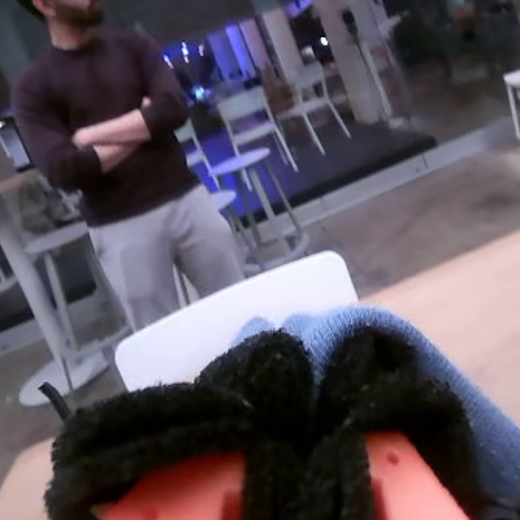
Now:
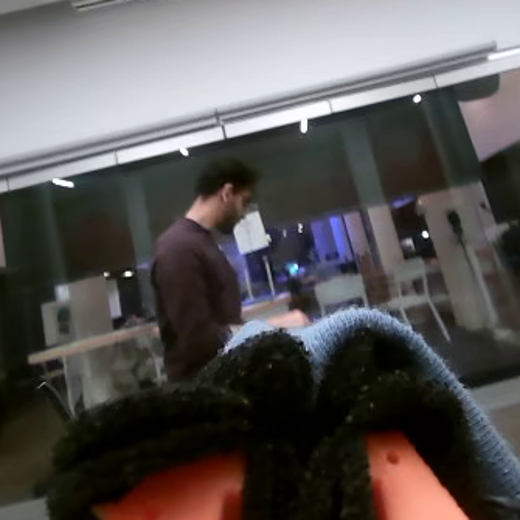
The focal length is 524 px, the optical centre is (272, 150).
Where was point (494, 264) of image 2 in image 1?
[387, 60]
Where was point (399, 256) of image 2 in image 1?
[299, 64]
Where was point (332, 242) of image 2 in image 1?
[234, 60]
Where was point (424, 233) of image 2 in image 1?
[322, 40]
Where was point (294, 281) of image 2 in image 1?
[201, 104]
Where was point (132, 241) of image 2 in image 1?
[7, 80]
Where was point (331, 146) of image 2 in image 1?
out of view
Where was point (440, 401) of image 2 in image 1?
on the gripper
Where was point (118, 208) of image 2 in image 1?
out of view
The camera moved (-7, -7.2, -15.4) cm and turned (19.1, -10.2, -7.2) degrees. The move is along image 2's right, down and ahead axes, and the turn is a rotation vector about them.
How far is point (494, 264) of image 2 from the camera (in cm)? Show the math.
In image 1: (387, 60)
Lens distortion: small
With the camera's turn undone = (387, 60) rotated by (-19.1, 10.2, 7.2) degrees = (491, 259)
Parallax in y = 259 - 264 = -5 px, too small to triangulate
Depth ≈ 353.3 cm
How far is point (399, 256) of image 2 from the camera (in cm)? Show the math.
In image 1: (299, 64)
Lens distortion: small
With the camera's turn undone = (299, 64) rotated by (-19.1, 10.2, 7.2) degrees = (395, 251)
Parallax in y = 251 - 256 = -5 px, too small to triangulate
Depth ≈ 354.1 cm
